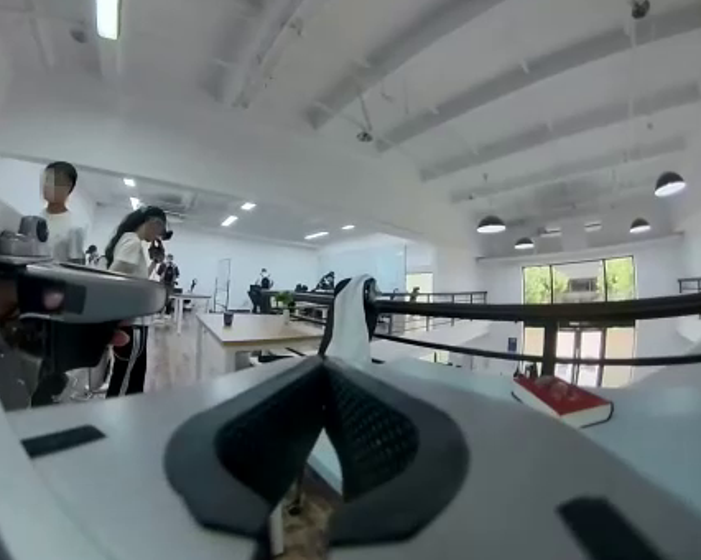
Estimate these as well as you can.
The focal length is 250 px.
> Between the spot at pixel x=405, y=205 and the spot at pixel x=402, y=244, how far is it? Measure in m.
approximately 1.25 meters
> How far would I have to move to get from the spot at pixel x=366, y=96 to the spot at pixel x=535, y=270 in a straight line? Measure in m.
approximately 5.72 meters
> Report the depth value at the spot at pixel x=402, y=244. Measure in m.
approximately 5.91 meters
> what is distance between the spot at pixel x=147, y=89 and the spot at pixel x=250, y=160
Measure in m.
approximately 1.75 meters
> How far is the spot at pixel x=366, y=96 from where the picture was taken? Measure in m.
approximately 2.88 meters
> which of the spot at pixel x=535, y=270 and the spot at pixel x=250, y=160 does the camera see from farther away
the spot at pixel x=535, y=270
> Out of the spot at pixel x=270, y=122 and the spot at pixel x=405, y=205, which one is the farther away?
the spot at pixel x=405, y=205
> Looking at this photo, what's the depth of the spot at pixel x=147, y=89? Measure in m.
approximately 1.98 meters
